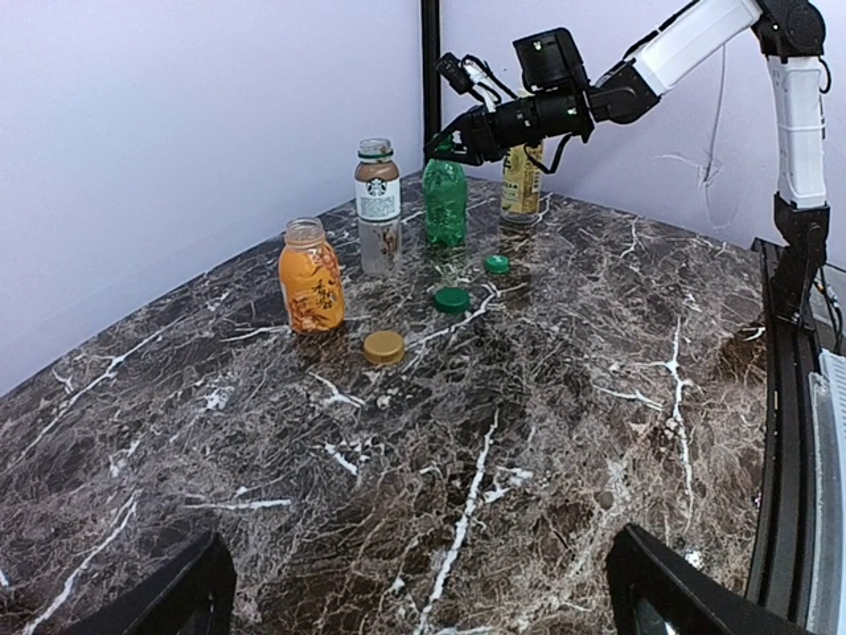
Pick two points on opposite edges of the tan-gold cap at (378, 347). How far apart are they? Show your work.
Real size ≈ 3.8 cm
Edge pixels: (364, 347), (403, 347)
Size in the image = 403 − 364 = 39 px
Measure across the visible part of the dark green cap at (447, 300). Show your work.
Real size ≈ 4.0 cm
Edge pixels: (434, 300), (469, 300)
Size in the image = 469 − 434 = 35 px
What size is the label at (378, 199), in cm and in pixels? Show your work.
Real size ≈ 5.1 cm
Edge pixels: (356, 199), (399, 199)
Size in the image = 399 − 356 = 43 px
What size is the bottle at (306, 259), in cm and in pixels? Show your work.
Real size ≈ 11.8 cm
Edge pixels: (299, 218), (319, 331)
Size in the image = √((319 − 299)² + (331 − 218)²) = 115 px
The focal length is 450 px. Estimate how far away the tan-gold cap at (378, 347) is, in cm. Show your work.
Depth = focal length × real size ÷ size in the image = 450 × 3.8 ÷ 39 = 43.8 cm
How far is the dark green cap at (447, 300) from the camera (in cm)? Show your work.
Depth = focal length × real size ÷ size in the image = 450 × 4.0 ÷ 35 = 51.4 cm
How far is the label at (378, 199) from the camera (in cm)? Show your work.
Depth = focal length × real size ÷ size in the image = 450 × 5.1 ÷ 43 = 53.4 cm
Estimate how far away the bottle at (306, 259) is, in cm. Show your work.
Depth = focal length × real size ÷ size in the image = 450 × 11.8 ÷ 115 = 46.2 cm
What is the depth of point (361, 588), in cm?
25.2
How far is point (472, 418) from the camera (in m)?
0.371
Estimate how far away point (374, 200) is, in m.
0.509
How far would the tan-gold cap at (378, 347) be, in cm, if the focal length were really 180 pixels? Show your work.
Depth = focal length × real size ÷ size in the image = 180 × 3.8 ÷ 39 = 17.5 cm
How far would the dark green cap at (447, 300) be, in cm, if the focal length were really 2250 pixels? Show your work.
Depth = focal length × real size ÷ size in the image = 2250 × 4.0 ÷ 35 = 257.1 cm
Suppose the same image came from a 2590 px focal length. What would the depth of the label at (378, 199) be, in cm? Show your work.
Depth = focal length × real size ÷ size in the image = 2590 × 5.1 ÷ 43 = 307.2 cm
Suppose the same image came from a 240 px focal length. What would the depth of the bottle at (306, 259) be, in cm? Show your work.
Depth = focal length × real size ÷ size in the image = 240 × 11.8 ÷ 115 = 24.6 cm
